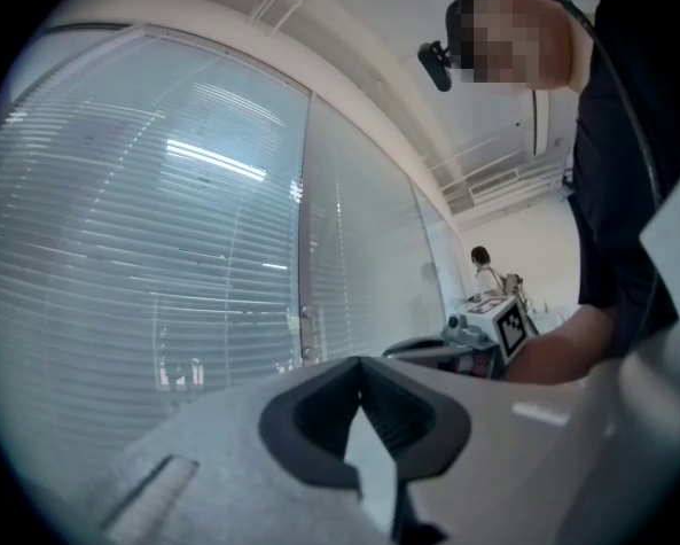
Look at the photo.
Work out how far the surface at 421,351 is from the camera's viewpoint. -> About 17.0 cm
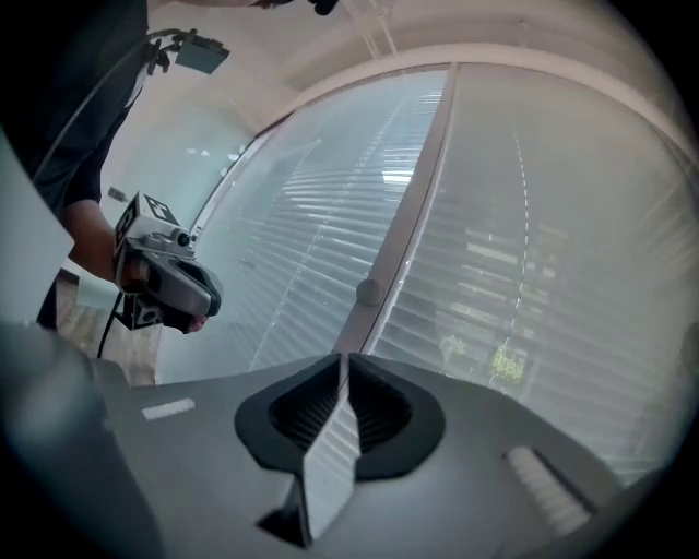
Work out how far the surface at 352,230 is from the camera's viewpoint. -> About 26.4 cm
